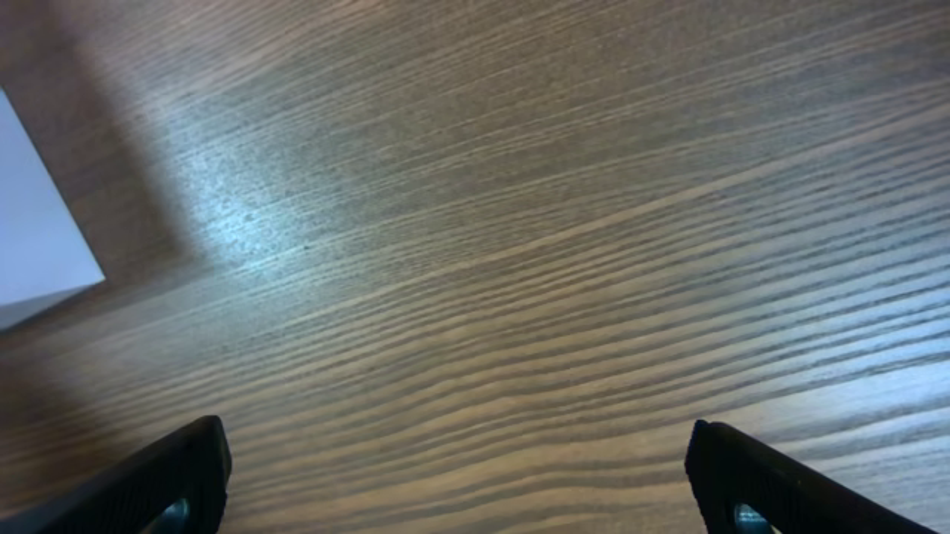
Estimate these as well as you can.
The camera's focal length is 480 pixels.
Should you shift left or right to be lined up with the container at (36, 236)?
Left.
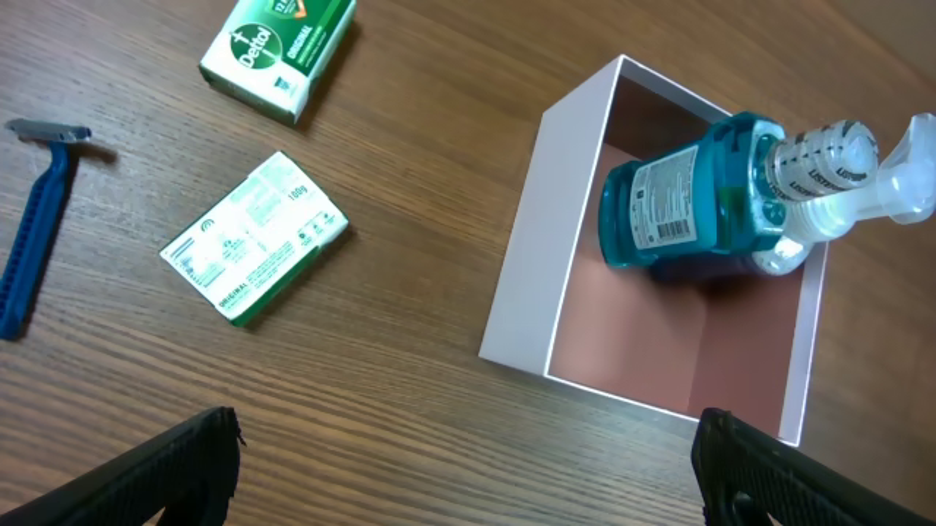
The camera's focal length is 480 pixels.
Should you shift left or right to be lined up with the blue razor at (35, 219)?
Left.
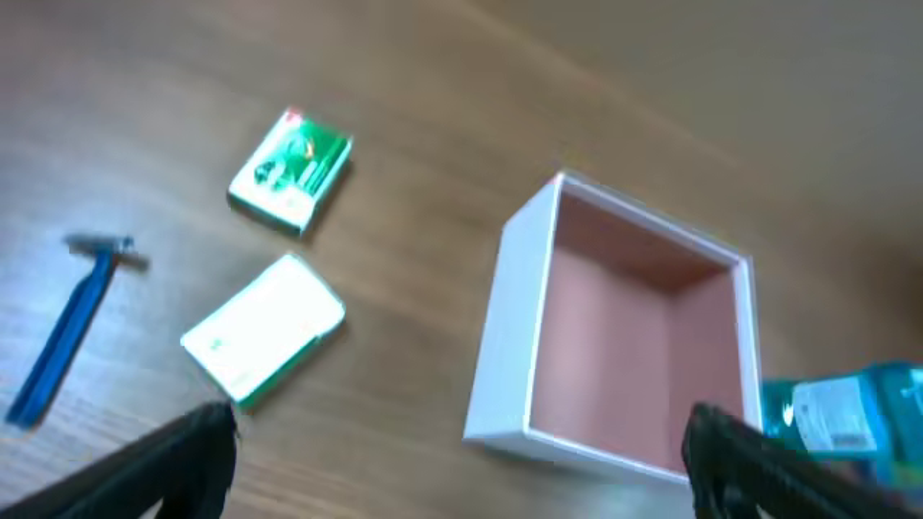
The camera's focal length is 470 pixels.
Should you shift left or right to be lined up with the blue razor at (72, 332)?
Left.
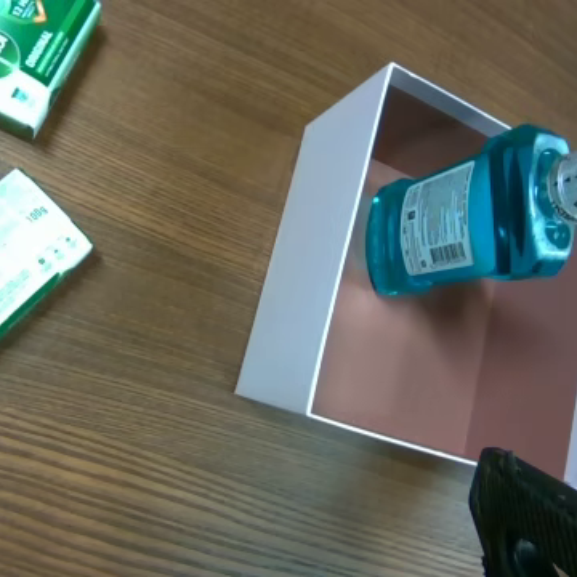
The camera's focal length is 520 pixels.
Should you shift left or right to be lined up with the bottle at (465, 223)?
Right.
